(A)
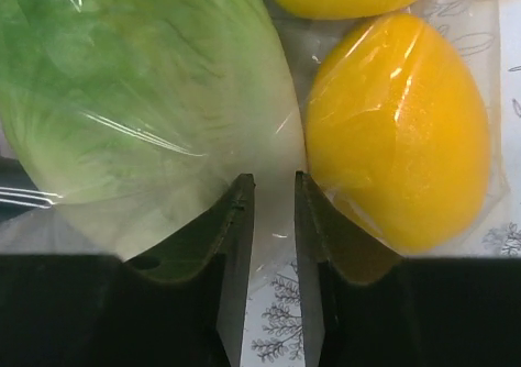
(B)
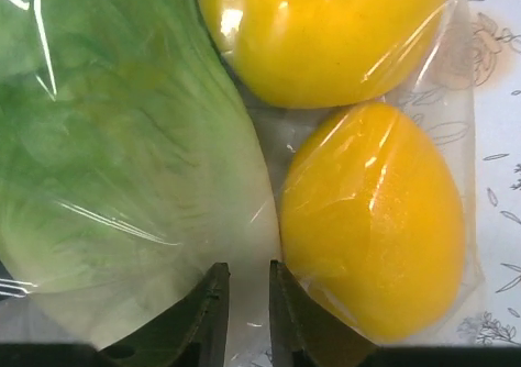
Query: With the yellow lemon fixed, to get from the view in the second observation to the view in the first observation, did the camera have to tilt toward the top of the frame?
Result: No
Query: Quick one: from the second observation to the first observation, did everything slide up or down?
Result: Up
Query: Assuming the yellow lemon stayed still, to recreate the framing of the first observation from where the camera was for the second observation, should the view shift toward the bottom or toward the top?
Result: Toward the bottom
